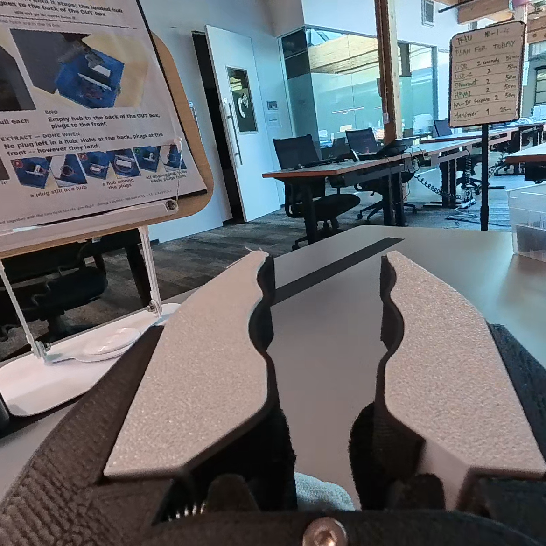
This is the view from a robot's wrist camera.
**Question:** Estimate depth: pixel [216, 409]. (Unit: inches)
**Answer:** around 2.9 inches

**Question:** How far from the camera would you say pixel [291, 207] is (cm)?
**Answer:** around 323.1 centimeters

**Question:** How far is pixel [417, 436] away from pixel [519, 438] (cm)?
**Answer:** around 1.8 centimeters

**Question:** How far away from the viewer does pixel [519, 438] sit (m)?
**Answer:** around 0.059 meters

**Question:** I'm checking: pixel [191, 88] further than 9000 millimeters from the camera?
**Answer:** nope

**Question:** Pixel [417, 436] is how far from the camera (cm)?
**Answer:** around 6.3 centimeters

